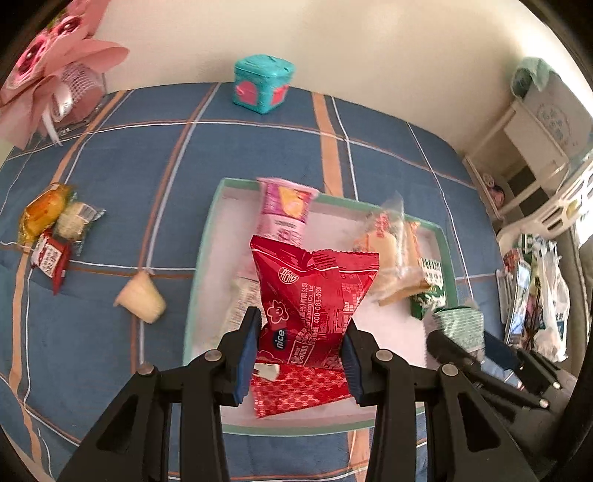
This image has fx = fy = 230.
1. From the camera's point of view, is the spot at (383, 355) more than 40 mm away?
Yes
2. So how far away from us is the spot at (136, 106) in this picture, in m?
0.273 m
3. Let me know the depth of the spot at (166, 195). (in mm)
226 mm
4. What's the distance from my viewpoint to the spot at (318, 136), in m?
0.318 m
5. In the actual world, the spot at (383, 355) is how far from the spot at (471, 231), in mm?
418 mm
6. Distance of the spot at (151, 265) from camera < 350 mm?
Yes
